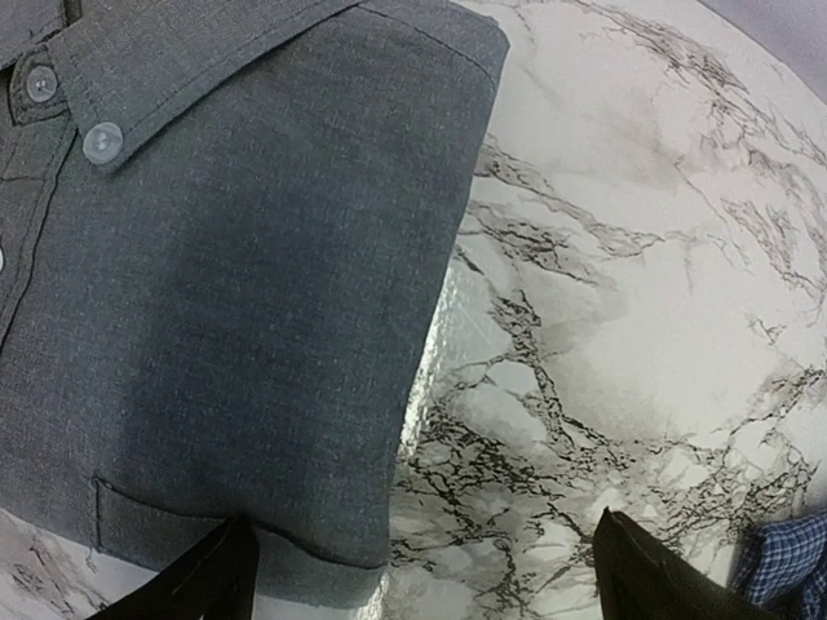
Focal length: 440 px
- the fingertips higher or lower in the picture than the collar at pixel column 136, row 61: lower
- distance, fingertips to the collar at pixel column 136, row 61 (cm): 15.0
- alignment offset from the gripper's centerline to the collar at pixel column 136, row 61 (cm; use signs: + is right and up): [-8.2, 11.6]
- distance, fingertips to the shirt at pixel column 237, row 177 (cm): 10.3
